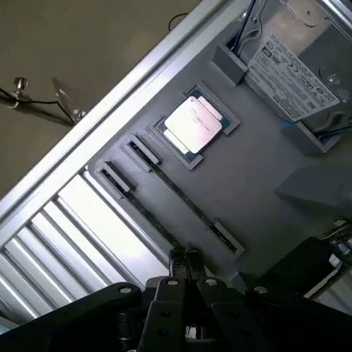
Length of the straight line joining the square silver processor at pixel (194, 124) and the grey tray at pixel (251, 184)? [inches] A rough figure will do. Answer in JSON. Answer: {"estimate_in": 3}
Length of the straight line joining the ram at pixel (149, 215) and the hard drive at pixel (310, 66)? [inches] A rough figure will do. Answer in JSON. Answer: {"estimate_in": 7}
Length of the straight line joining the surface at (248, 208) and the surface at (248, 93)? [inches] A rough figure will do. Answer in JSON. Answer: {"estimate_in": 4}
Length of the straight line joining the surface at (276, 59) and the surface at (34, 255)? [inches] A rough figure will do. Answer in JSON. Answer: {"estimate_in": 11}
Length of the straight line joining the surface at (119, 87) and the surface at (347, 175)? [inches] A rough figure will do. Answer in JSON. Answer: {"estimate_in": 8}
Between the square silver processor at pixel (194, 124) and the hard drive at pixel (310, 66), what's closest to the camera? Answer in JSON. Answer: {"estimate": "hard drive"}
